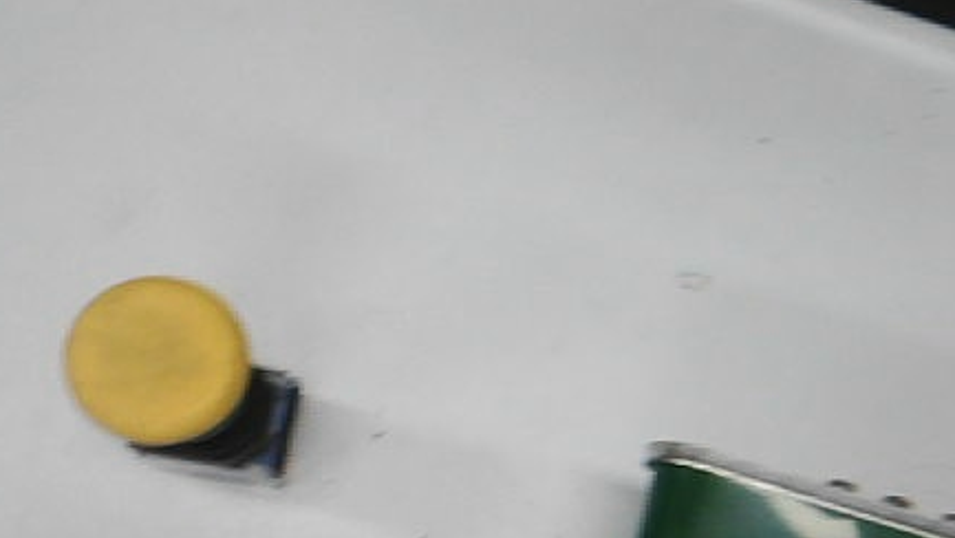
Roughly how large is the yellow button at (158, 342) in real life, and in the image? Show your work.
Physical span ≈ 3.7 cm
Opposite edges: (158, 278), (158, 444)
Span in pixels = 444 - 278 = 166 px
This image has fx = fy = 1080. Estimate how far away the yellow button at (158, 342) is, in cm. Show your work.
Distance from the camera = focal length * physical span / span in pixels = 1080 * 3.7 / 166 = 24.1 cm
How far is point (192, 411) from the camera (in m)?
0.23
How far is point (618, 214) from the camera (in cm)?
33.5
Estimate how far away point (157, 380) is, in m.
0.23
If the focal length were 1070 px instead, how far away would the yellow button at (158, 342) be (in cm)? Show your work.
Distance from the camera = focal length * physical span / span in pixels = 1070 * 3.7 / 166 = 23.8 cm
